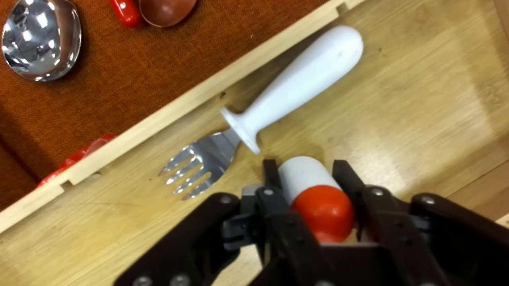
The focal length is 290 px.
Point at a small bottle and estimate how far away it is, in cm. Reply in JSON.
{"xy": [315, 197], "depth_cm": 13.0}
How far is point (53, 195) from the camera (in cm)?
14.6
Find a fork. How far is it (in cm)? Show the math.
Position in the image: (329, 58)
Edge pixels: (174, 190), (353, 28)
Size in pixels = √((353 - 174)² + (190 - 28)²) = 241 px
Actual size ≈ 13.8 cm
Depth = focal length × actual size / size in pixels = 290 × 13.8 / 241 = 16.6 cm
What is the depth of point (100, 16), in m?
0.27
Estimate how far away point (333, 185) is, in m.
0.14
